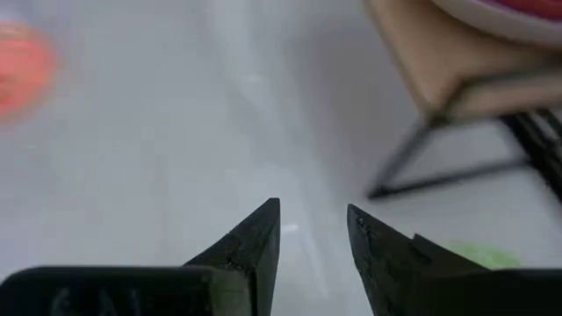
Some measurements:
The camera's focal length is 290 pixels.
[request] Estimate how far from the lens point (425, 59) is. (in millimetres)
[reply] 191 mm.
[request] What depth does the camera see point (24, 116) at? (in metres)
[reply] 0.328 m.
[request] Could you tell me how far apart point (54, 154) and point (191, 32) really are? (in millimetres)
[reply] 227 mm.
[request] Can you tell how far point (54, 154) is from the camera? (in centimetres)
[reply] 31.6 cm.
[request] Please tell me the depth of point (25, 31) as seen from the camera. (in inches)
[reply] 14.8 in.
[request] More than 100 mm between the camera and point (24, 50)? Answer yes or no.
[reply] Yes.
